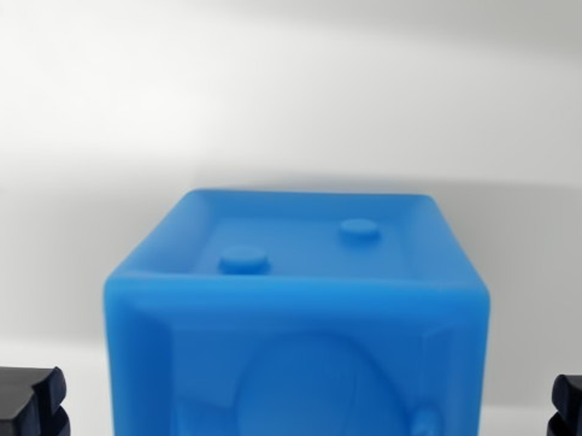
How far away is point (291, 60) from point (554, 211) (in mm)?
65

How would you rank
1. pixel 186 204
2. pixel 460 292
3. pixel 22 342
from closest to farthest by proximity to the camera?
pixel 460 292 < pixel 186 204 < pixel 22 342

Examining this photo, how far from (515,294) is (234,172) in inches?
2.71

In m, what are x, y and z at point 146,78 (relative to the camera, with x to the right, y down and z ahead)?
(-0.030, -0.029, 0.129)

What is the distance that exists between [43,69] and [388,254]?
0.269 ft

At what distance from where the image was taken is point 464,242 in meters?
0.134

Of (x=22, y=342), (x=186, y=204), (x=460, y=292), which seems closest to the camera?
(x=460, y=292)

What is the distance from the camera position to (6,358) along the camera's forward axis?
0.487ft

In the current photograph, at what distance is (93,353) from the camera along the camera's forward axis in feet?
0.481

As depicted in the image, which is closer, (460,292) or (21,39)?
(460,292)

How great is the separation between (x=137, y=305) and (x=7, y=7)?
77mm

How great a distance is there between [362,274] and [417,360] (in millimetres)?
15

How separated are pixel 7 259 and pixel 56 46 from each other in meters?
0.049

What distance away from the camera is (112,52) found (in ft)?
0.421

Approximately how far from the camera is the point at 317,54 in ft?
0.413

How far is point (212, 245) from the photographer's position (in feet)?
0.345

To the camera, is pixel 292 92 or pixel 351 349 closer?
pixel 351 349

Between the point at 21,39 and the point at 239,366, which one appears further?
the point at 21,39

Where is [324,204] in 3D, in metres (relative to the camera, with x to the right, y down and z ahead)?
(0.007, -0.003, 0.128)

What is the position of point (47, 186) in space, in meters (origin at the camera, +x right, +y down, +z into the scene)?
(-0.053, -0.007, 0.137)

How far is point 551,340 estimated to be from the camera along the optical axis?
0.455 feet

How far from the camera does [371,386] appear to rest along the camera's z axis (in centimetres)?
9.0

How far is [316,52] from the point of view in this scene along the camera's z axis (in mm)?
126
